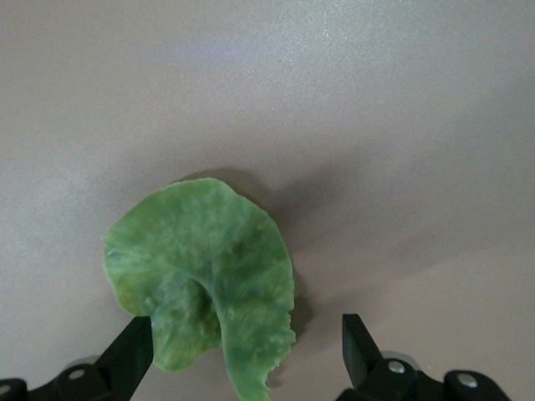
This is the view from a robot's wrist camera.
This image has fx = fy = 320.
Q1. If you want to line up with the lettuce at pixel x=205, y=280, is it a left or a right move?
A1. Left

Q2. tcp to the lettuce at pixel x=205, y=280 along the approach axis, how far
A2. 2.4 cm

